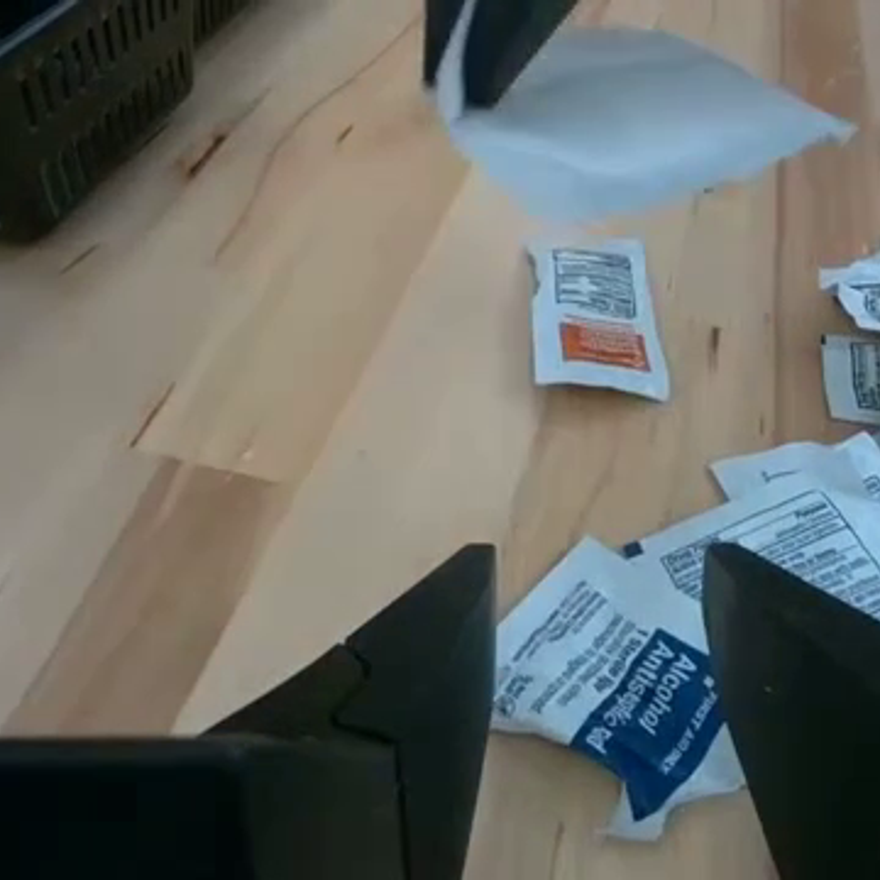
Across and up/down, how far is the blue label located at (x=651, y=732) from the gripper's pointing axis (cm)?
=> right: 0.9 centimeters / down: 3.4 centimeters
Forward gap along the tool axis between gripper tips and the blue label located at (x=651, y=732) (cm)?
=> 1.0 centimeters
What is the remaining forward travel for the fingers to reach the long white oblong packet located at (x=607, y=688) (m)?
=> 0.017 meters
